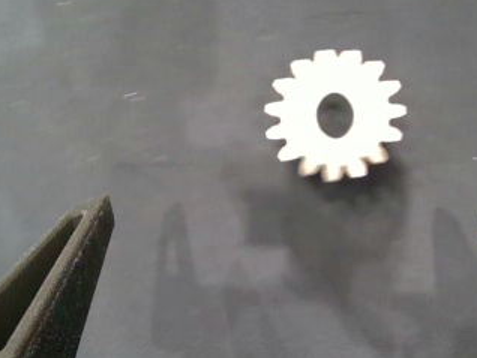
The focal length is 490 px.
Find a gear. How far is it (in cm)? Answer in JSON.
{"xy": [341, 75], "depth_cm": 15.6}
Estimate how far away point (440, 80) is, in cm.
17.7
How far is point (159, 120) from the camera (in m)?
0.18
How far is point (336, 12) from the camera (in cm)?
17.5
